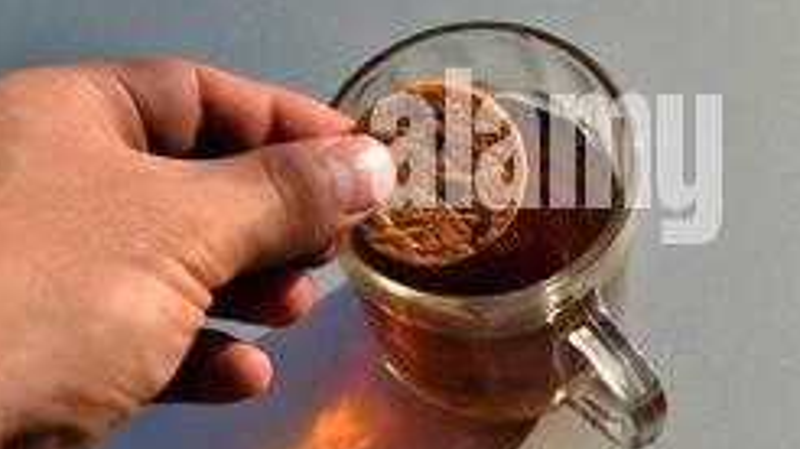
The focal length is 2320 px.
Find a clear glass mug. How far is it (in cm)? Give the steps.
Position in the image: (538, 313)
Edge pixels: (473, 24), (544, 411)
Size in pixels = √((544 − 473)² + (411 − 24)²) = 393 px
Actual size ≈ 10.5 cm
Distance = focal length × actual size / size in pixels = 2320 × 10.5 / 393 = 62.0 cm
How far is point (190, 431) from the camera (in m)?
0.658
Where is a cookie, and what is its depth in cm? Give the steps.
Position in the image: (443, 174)
Edge pixels: (434, 265), (453, 82)
Size in pixels = √((453 − 434)² + (265 − 82)²) = 184 px
Actual size ≈ 5.0 cm
Distance = focal length × actual size / size in pixels = 2320 × 5.0 / 184 = 63.0 cm
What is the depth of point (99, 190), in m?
0.590
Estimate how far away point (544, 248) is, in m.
0.630
